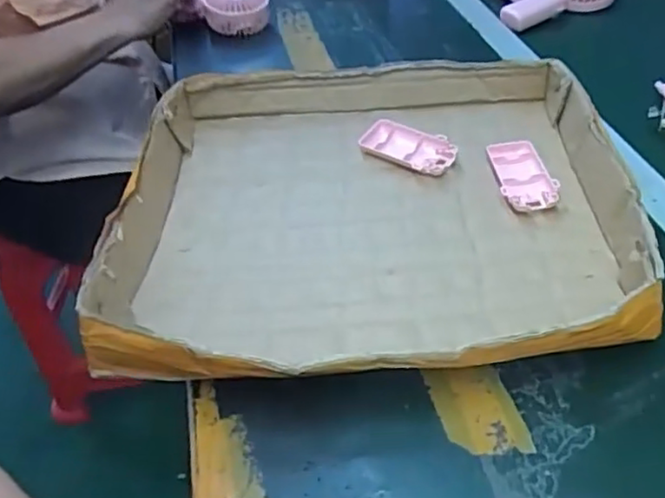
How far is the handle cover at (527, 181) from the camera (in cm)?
58.9
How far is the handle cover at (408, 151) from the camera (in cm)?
62.5
